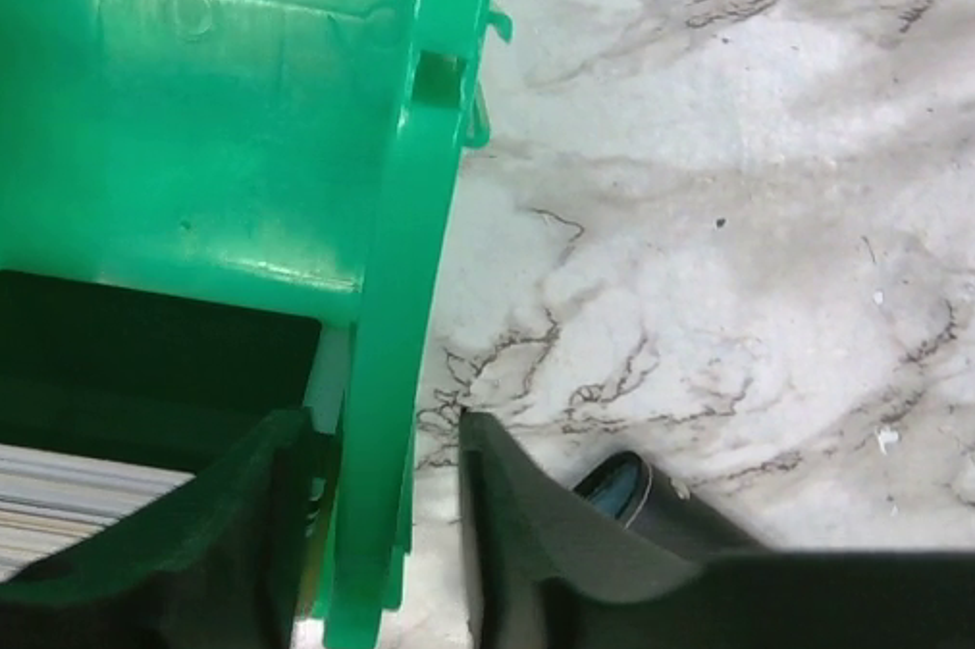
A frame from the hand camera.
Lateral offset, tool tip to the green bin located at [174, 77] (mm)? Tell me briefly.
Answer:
Something like 50 mm to the left.
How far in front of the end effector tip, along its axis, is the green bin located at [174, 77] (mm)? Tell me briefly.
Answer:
75 mm.
